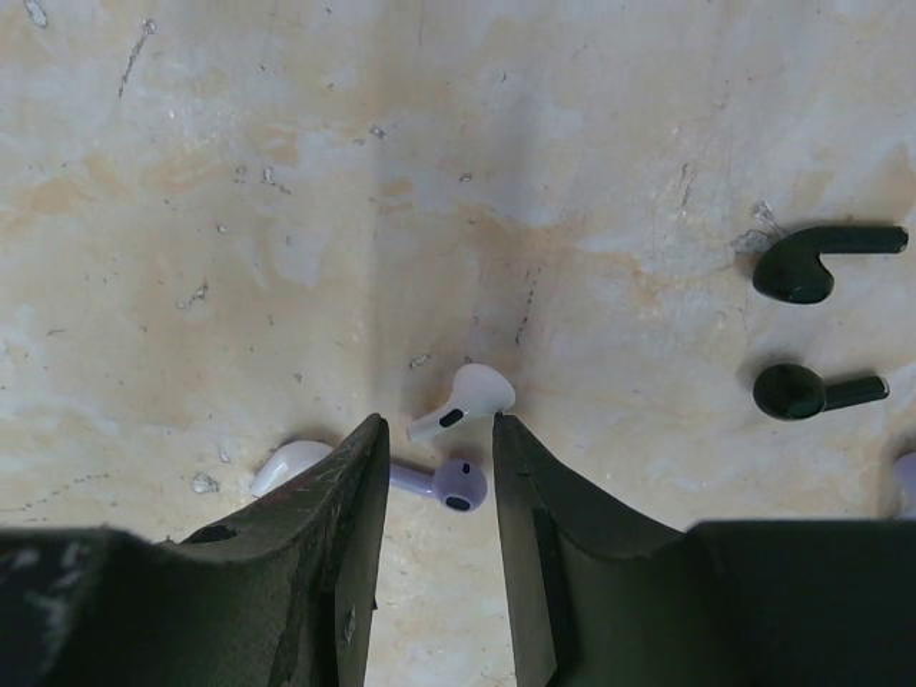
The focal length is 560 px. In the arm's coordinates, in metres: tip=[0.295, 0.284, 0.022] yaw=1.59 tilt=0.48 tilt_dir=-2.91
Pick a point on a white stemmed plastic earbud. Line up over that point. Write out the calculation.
White stemmed plastic earbud: pixel (465, 397)
Going straight down, the gripper lands at: (443, 424)
Gap right in the image ≈ 0.006 m
Gap up in the image ≈ 0.009 m
Image right, in the arm's axes = (cos(yaw), sin(yaw)) = (cos(1.59), sin(1.59)) = (-0.019, 1.000)
Image up, in the arm's axes = (-sin(yaw), cos(yaw)) = (-1.000, -0.019)
Move = gap right · image right + gap up · image up = 0.006 · (-0.019, 1.000) + 0.009 · (-1.000, -0.019) = (-0.009, 0.006) m
Goal = tip + move = (0.295, 0.284) + (-0.009, 0.006) = (0.286, 0.290) m
Distance to move = √((-0.009)² + 0.006²) = 0.011 m
Already lined up (within 0.02 m)? 0.011 < 0.02, so yes
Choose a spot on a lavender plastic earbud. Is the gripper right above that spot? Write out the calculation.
Lavender plastic earbud: pixel (447, 483)
Going straight down, the gripper lands at: (443, 424)
Gap right in the image ≈ 0.002 m
Gap up in the image ≈ -0.017 m
Image right, in the arm's axes = (cos(yaw), sin(yaw)) = (cos(1.59), sin(1.59)) = (-0.019, 1.000)
Image up, in the arm's axes = (-sin(yaw), cos(yaw)) = (-1.000, -0.019)
Move = gap right · image right + gap up · image up = 0.002 · (-0.019, 1.000) + (-0.017) · (-1.000, -0.019) = (0.017, 0.002) m
Goal = tip + move = (0.295, 0.284) + (0.017, 0.002) = (0.312, 0.286) m
Distance to move = √(0.017² + 0.002²) = 0.017 m
Lined up (within 0.02 m)? 0.017 < 0.02, so yes
